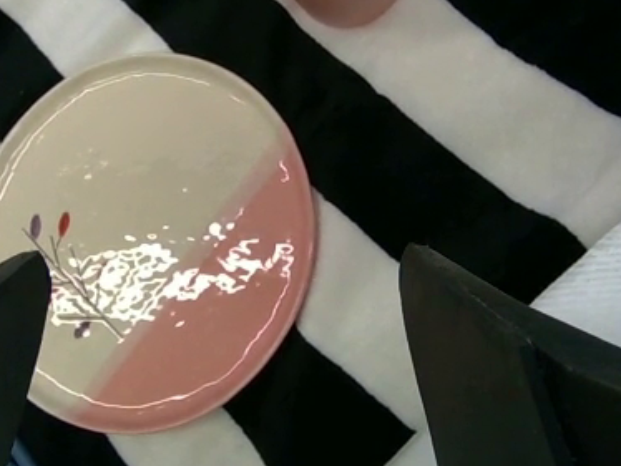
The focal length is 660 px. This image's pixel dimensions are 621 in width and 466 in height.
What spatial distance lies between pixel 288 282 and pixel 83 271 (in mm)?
119

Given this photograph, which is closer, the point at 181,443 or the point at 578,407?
the point at 578,407

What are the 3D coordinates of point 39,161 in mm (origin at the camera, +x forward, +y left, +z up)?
(376, 162, 42)

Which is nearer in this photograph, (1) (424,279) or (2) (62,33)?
(1) (424,279)

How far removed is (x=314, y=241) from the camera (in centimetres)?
33.1

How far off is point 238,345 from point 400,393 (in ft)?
0.27

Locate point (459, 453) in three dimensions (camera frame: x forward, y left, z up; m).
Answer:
(0.116, -0.025, -0.037)

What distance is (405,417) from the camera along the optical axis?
31.9cm

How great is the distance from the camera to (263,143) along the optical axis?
34.6 centimetres

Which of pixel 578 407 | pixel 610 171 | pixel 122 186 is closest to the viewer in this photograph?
pixel 578 407

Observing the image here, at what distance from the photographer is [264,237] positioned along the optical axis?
0.34 metres

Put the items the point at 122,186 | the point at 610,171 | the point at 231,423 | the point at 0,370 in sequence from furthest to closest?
the point at 122,186
the point at 231,423
the point at 610,171
the point at 0,370

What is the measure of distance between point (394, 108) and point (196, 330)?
15.3cm

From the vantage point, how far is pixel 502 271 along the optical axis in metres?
0.31

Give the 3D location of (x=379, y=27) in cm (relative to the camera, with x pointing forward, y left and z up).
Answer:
(34.6, -3.6, 11.0)

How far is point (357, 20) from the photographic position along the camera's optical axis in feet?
1.12

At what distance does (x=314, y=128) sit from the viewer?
34.3 cm

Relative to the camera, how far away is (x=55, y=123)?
377 millimetres

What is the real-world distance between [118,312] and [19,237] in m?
0.08

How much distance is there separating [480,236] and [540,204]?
1.22 inches

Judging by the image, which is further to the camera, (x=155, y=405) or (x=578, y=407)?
(x=155, y=405)

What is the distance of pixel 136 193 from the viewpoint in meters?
0.36

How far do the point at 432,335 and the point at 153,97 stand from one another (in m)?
0.28
